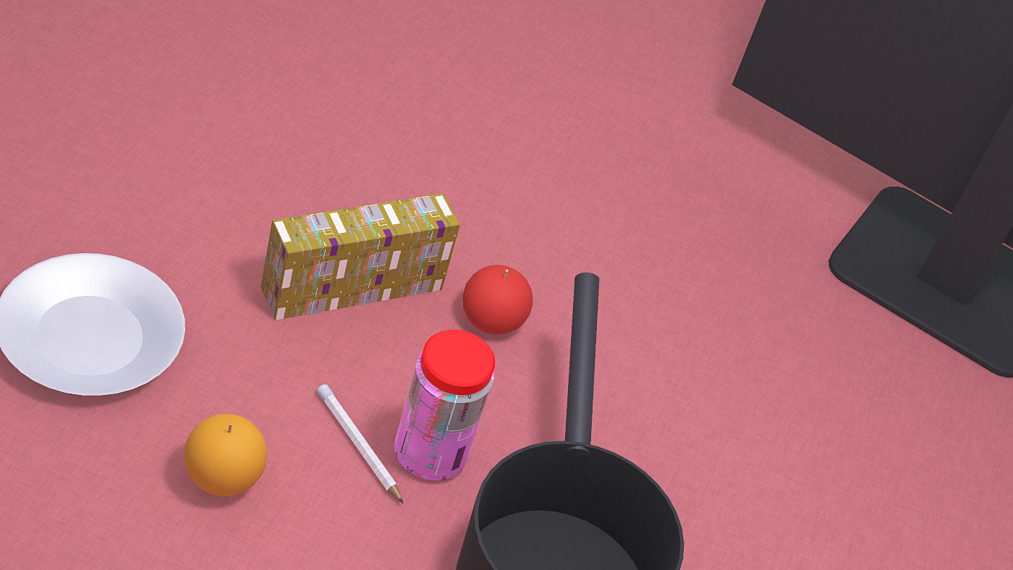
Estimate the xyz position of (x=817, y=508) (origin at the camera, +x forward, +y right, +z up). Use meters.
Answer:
(1.652, 0.276, -0.199)

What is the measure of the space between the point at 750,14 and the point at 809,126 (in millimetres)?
291

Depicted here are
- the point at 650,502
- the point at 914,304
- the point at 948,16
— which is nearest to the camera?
the point at 650,502

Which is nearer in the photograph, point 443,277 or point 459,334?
point 459,334

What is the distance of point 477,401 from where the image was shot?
4.952 feet

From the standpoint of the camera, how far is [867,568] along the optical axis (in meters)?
1.619

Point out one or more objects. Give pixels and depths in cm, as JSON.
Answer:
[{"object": "box", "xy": [358, 255], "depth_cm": 164.3}, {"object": "plate", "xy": [90, 324], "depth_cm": 161.3}]

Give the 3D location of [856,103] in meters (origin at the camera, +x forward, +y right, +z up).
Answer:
(1.823, 0.343, 0.178)

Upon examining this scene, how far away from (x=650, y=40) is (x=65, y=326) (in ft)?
2.503

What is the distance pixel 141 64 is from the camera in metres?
1.851

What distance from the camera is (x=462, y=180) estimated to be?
1.837 m

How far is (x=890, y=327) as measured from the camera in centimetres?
182.6

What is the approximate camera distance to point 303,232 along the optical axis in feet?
5.317

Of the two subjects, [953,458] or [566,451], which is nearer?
[566,451]

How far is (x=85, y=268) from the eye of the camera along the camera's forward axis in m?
1.639

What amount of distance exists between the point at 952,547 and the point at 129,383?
0.736 metres

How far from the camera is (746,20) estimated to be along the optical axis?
2.110 meters

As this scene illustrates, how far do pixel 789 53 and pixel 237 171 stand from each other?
1.813 feet
